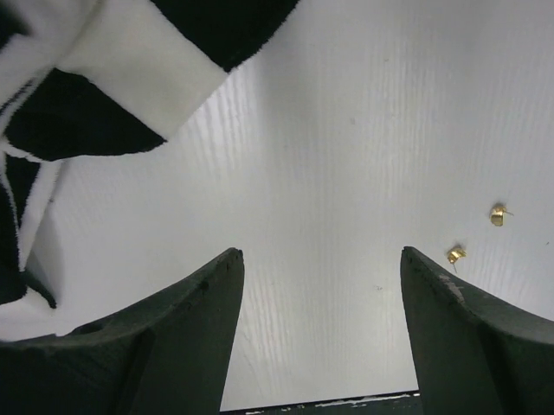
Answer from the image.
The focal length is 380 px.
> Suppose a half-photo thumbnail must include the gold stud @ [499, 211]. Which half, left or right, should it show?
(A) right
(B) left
A
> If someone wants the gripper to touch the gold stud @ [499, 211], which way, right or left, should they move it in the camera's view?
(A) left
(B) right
B
